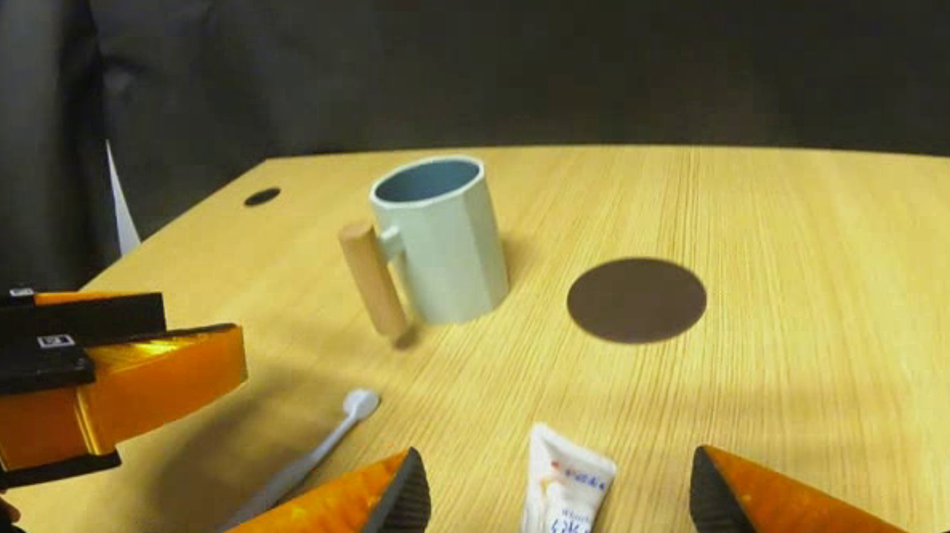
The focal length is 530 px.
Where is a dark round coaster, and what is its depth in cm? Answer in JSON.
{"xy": [636, 298], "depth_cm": 36.2}
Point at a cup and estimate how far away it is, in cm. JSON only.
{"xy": [430, 234], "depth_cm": 31.9}
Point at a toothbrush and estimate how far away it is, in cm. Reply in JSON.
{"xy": [359, 402], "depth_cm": 30.3}
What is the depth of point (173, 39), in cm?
66.3
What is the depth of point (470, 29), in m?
0.58
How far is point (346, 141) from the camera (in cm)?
73.3
